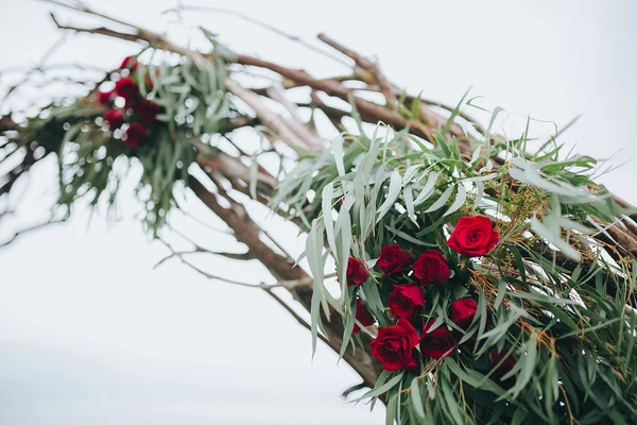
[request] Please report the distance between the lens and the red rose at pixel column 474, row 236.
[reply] about 0.89 m
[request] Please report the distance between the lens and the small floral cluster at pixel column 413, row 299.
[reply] about 0.93 m
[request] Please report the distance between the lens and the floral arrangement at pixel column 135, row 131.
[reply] about 1.57 m
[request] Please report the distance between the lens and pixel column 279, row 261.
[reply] about 1.51 m
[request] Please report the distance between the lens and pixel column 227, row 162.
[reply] about 1.56 m
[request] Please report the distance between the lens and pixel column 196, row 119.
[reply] about 1.54 m
